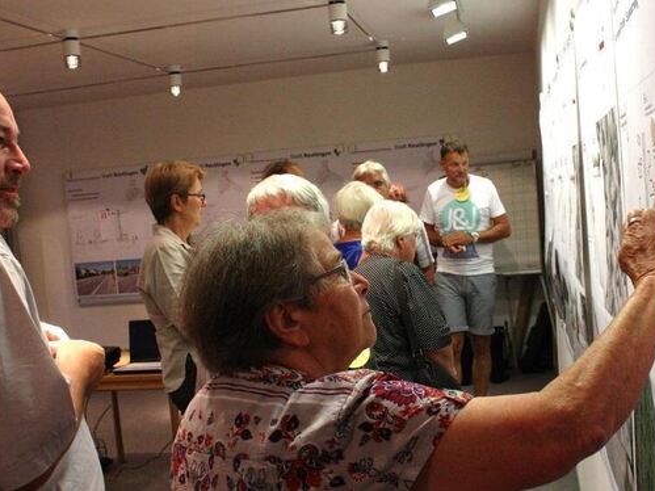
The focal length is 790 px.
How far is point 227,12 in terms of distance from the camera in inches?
169

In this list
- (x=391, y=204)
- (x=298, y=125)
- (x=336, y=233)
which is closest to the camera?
(x=391, y=204)

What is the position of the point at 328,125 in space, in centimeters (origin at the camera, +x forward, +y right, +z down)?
(706, 1, -108)

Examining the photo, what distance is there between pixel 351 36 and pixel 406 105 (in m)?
1.66

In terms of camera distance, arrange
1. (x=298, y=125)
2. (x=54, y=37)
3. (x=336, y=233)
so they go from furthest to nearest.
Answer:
(x=298, y=125) → (x=54, y=37) → (x=336, y=233)

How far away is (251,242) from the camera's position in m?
1.17

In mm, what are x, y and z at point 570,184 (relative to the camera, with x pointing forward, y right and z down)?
(2770, 840, -211)

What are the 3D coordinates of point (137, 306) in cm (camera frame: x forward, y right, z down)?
(765, -187, 60)

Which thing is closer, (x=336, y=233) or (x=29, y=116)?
(x=336, y=233)

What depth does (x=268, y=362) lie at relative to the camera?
115cm

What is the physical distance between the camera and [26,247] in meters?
7.81

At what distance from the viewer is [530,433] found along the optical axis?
935mm

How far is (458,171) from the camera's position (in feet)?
17.0

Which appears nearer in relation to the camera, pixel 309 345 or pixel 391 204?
pixel 309 345

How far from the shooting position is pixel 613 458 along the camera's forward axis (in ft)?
6.70

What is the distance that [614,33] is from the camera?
4.66ft

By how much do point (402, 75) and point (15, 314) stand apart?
19.6 ft

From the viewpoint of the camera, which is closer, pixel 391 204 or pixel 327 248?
pixel 327 248

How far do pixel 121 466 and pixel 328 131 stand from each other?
347 centimetres

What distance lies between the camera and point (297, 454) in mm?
995

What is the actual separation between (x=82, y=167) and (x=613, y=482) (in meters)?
6.56

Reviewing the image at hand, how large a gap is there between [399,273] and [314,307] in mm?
1524

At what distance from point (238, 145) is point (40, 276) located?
97.4 inches
